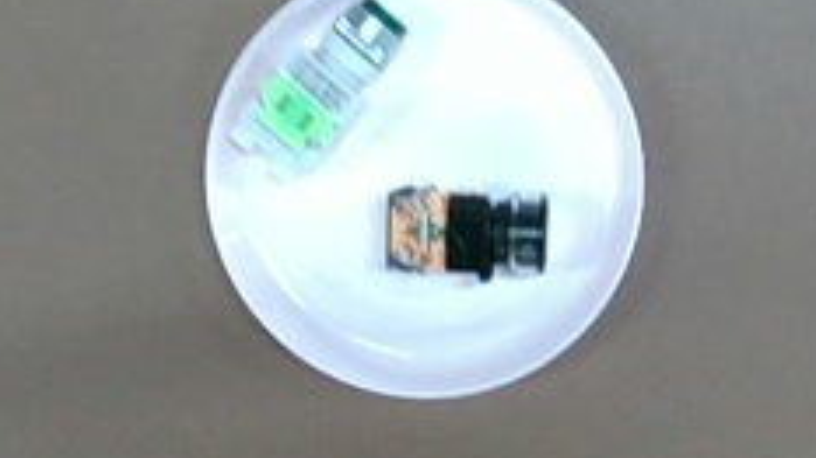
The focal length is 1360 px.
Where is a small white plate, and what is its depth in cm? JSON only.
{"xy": [495, 103], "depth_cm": 58.1}
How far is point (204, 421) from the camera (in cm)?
60.4
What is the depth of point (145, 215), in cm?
59.3
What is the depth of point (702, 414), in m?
0.599
